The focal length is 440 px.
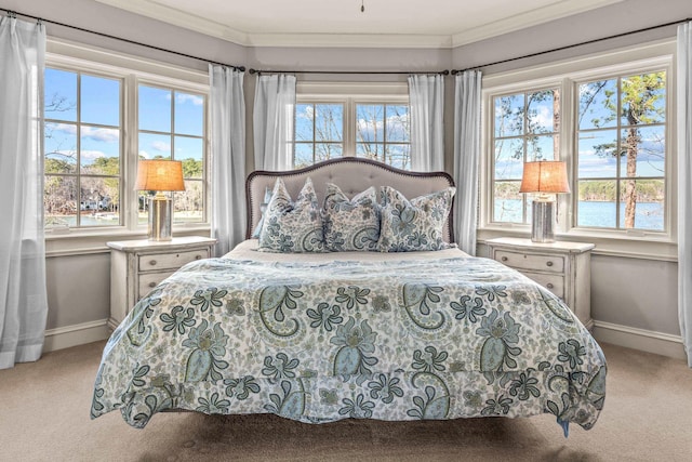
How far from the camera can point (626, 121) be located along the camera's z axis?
346cm

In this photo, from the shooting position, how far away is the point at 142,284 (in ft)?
10.7

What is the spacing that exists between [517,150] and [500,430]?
283 centimetres

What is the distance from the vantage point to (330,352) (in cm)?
175

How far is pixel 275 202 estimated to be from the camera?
3.41 m

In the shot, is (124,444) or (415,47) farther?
(415,47)

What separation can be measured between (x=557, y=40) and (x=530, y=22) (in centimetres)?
30

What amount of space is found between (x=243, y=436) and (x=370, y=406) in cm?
64

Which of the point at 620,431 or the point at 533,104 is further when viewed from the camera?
the point at 533,104

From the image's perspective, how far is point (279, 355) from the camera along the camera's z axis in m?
1.74

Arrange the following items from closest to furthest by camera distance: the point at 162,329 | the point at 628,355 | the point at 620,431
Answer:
the point at 162,329
the point at 620,431
the point at 628,355

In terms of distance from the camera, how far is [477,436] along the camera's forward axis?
1.98m

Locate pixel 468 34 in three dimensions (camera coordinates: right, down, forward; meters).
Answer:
(1.17, -1.88, 4.20)

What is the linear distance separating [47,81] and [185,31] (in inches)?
47.5

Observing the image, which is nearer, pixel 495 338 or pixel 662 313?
pixel 495 338

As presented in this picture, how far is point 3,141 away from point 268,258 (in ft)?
6.26

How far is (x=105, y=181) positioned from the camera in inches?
142

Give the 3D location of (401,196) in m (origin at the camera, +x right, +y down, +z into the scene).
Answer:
(0.43, -0.27, 3.39)

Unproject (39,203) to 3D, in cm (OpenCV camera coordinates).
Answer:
(-211, -19, 302)

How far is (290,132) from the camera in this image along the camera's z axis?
433 cm

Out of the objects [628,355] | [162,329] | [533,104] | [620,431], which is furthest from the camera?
[533,104]

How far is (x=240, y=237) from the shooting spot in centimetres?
424

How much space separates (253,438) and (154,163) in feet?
7.71
